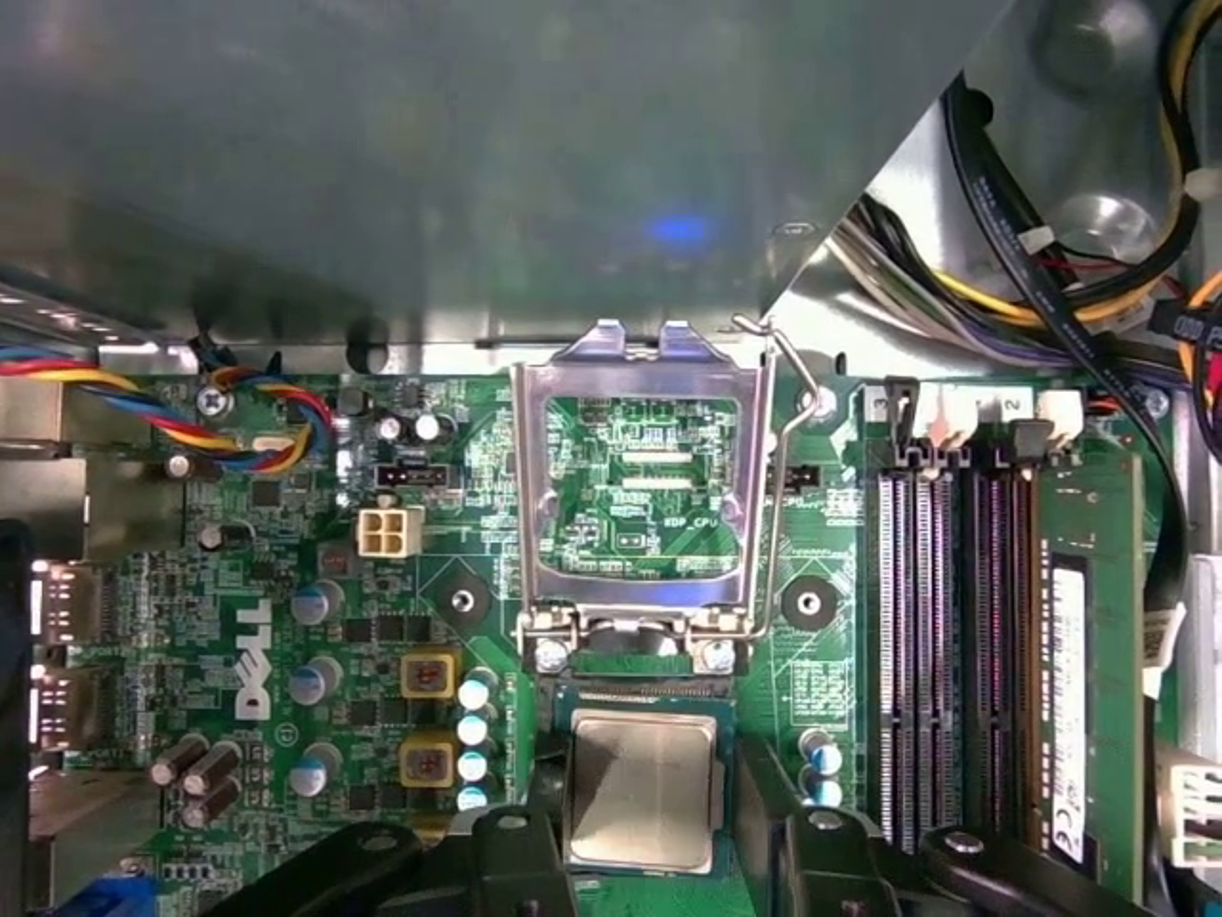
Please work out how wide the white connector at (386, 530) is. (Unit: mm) It measures about 14 millimetres.
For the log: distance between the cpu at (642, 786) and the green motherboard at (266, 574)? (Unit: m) Approximately 0.093 metres.
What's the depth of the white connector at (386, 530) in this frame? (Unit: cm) The depth is 15.4 centimetres.
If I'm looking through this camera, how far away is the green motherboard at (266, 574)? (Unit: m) Depth: 0.165 metres.
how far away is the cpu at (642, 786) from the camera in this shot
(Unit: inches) Somewhere near 6.1 inches.
